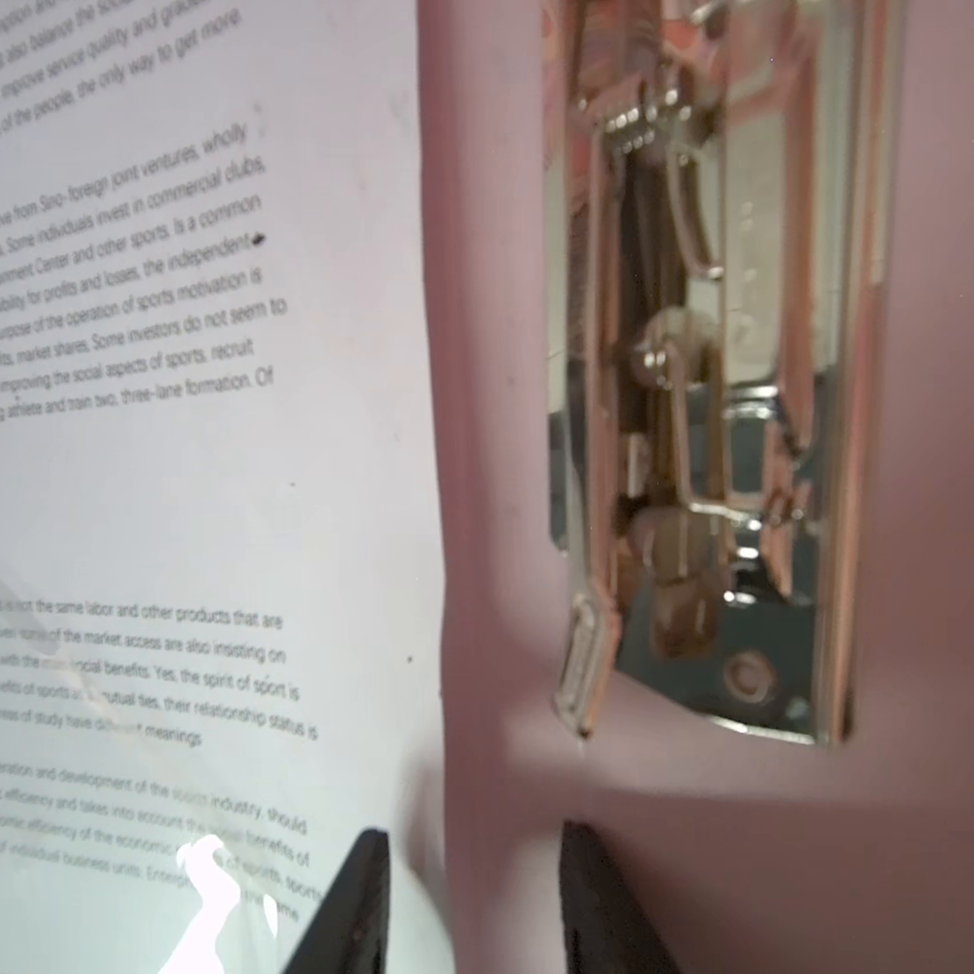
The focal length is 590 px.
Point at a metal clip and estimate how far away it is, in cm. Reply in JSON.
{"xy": [718, 129], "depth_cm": 6.9}
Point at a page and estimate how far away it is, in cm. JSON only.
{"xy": [92, 348], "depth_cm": 11.9}
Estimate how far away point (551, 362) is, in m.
0.08
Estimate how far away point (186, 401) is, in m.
0.11
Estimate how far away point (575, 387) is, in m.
0.08
